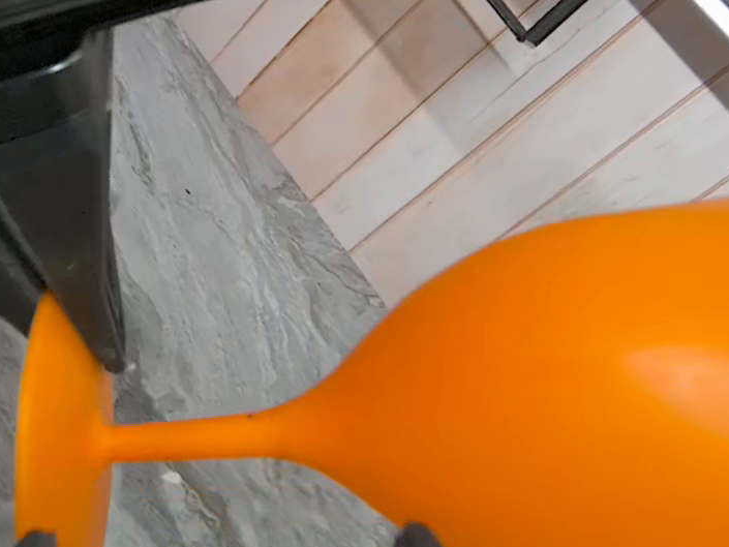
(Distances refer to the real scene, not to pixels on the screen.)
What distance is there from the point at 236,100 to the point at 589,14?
34.7cm

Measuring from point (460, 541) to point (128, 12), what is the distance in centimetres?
11.5

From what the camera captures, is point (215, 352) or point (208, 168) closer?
point (215, 352)

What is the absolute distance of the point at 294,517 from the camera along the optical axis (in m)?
0.445

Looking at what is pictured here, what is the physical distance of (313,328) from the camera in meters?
0.584

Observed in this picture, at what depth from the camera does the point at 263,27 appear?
72.6cm

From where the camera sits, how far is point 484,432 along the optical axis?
5.65 inches

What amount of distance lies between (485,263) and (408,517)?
0.171 feet

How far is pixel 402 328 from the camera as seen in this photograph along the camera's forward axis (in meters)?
0.158

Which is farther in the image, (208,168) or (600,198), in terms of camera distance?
(600,198)

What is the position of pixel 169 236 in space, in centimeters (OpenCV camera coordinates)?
(-14.5, -2.6, 49.1)

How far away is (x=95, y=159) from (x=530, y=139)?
2.023ft

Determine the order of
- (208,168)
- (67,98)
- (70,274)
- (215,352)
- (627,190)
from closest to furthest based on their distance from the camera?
(67,98)
(70,274)
(215,352)
(208,168)
(627,190)

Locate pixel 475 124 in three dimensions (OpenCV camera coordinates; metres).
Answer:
(0.100, -0.139, 0.695)

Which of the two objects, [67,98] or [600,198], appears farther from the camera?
[600,198]

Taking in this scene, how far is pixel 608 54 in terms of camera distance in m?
0.654

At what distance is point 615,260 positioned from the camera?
0.503 feet

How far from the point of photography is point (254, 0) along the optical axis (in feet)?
2.369

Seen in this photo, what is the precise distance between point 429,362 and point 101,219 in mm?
71

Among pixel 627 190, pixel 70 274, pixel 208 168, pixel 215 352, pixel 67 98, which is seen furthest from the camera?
pixel 627 190

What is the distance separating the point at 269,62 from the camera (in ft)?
2.402

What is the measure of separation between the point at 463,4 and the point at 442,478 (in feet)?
1.973

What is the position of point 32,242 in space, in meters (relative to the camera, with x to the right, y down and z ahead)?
(-0.062, -0.005, 0.120)
